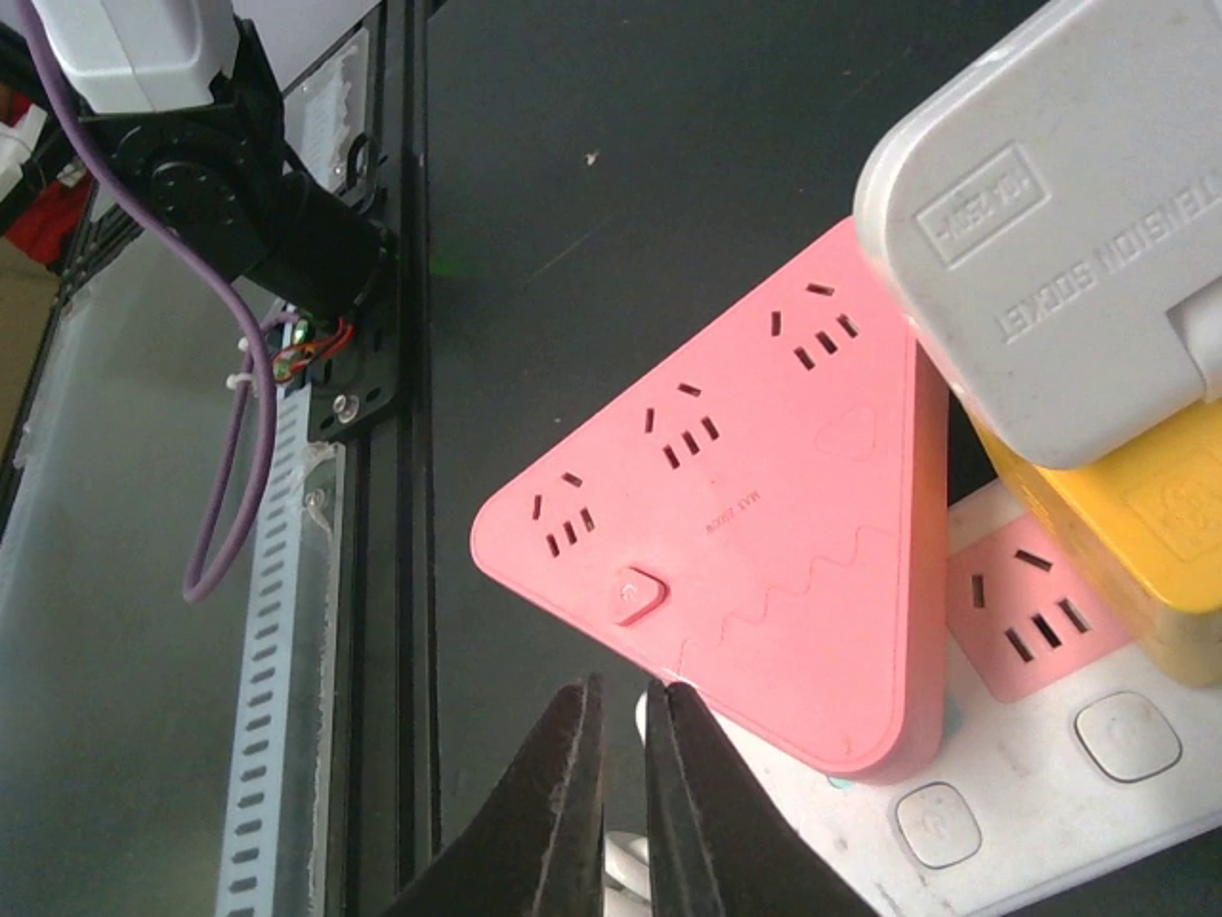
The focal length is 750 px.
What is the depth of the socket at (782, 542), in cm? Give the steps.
Real size ~ 11.3 cm
Endpoints: (649, 374), (937, 738)
Size in pixels = sqrt((937 - 649)**2 + (738 - 374)**2) = 464 px
Depth = focal length * real size / size in pixels = 750 * 11.3 / 464 = 18.3 cm
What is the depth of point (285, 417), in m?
0.436
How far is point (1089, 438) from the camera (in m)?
0.102
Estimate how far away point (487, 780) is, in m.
0.265
